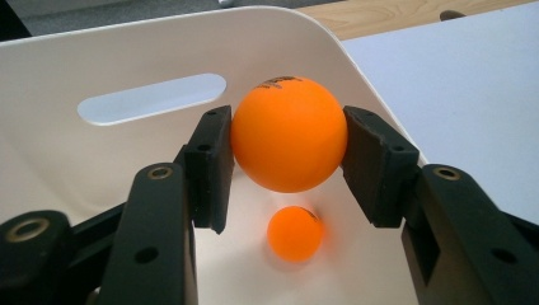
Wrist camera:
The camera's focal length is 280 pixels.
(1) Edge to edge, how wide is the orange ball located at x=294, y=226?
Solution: Roughly 3.9 centimetres
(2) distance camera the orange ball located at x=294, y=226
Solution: Roughly 20.4 centimetres
